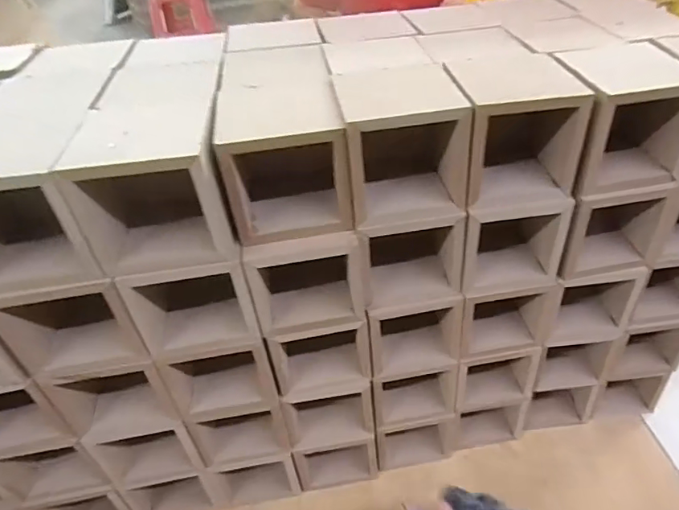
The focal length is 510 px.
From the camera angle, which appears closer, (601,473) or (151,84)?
(151,84)

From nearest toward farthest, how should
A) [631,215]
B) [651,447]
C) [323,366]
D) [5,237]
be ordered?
[5,237]
[631,215]
[323,366]
[651,447]

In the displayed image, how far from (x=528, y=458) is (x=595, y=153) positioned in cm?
27.4

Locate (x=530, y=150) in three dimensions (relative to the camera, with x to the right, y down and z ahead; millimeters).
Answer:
(116, -63, 298)

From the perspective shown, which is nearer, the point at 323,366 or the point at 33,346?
the point at 33,346

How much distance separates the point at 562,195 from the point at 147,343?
0.805ft

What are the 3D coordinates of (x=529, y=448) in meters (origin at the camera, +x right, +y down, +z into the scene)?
(0.162, 0.164, 0.420)

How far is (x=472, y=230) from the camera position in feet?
0.922

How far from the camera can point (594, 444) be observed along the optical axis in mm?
415

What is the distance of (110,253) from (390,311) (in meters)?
0.156

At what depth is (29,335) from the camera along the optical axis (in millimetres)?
290

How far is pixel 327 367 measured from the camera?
0.365 metres

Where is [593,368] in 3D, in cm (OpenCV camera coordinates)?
(20.0, 8.9, 38.3)

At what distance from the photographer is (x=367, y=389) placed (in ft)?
1.150

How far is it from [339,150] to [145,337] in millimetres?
150

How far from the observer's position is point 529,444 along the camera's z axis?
42.2cm

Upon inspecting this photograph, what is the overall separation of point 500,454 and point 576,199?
0.803ft

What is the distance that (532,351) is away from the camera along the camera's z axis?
353mm

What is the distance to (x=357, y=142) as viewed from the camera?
0.795ft

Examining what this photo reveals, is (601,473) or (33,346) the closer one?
(33,346)

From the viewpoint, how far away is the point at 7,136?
0.281m

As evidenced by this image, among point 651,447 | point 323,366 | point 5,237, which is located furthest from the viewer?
point 651,447

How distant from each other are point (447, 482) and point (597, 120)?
0.299m
